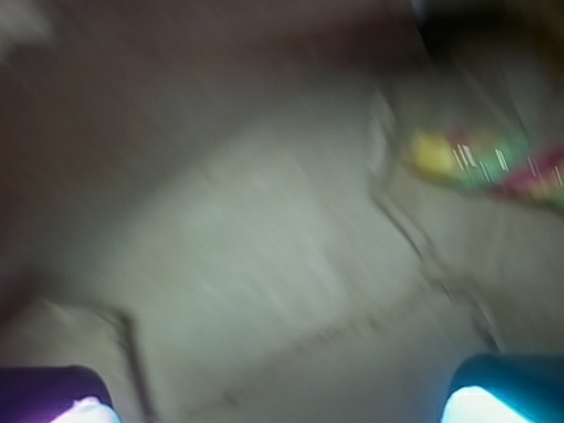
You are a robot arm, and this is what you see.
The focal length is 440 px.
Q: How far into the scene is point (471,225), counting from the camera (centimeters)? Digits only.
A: 15.7
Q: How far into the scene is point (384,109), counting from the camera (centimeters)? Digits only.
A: 16.9
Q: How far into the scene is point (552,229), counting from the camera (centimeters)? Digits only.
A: 15.3
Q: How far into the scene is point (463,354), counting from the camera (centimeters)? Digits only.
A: 14.4
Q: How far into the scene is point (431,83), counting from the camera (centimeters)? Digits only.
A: 17.1
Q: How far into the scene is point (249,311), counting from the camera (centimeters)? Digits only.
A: 15.6
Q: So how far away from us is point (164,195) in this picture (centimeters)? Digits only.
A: 17.2
